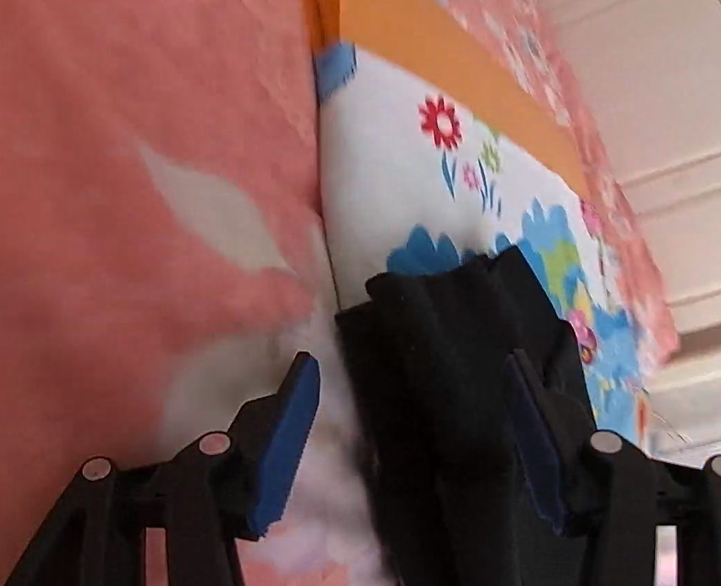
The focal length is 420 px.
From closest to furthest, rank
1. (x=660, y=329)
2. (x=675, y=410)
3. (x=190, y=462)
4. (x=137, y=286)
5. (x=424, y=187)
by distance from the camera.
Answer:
1. (x=190, y=462)
2. (x=137, y=286)
3. (x=424, y=187)
4. (x=660, y=329)
5. (x=675, y=410)

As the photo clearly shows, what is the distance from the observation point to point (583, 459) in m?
0.071

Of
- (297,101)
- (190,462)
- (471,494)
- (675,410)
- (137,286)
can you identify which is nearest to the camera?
(190,462)

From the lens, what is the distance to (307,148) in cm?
17.5

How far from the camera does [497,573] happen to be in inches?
4.75

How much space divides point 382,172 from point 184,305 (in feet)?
0.405

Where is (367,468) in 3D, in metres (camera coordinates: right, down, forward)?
(0.001, 0.067, 0.153)

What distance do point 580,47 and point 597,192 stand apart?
22.86 inches

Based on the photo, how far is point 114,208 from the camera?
0.106m

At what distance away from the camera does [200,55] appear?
142 mm

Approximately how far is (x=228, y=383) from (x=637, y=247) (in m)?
0.867

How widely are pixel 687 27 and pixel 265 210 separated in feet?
4.026

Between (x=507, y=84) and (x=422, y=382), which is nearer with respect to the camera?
(x=422, y=382)

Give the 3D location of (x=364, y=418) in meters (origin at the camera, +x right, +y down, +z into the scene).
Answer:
(0.001, 0.048, 0.158)

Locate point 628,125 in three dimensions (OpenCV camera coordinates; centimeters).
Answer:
(67.0, -41.9, 85.9)

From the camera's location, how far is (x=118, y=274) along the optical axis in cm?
10.4

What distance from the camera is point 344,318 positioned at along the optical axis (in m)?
0.162

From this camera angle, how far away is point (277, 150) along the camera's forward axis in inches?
6.42

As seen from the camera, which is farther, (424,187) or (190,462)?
(424,187)

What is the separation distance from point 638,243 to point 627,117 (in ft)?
1.231

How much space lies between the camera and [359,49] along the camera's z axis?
0.674 ft

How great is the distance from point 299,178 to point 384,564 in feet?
0.522

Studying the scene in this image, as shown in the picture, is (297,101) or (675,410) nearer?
(297,101)
